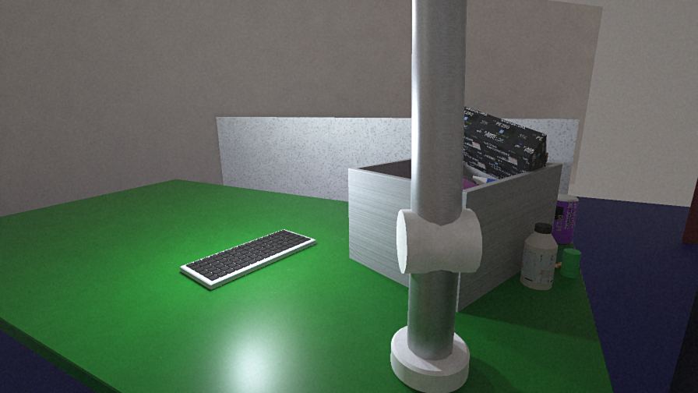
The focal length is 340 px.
Depth check: is the keyboard at (245,258) in front of the spot at (409,388) from the camera's point of view? nope
Is the gap between the camera and the bottle at (539,258) smaller than 300 mm? nope
How far does the cylinder at (570,263) lie from the point of view of this shot? (Unit: millimetres) A rough figure will do. roughly 718 mm
What's the distance from my viewpoint to the spot at (650,377)? (Unit: millimetres) A rough figure will do. roughly 1602 mm
Range to the spot at (488,202)? (Unit: millimetres) A rough figure will do. roughly 606 mm
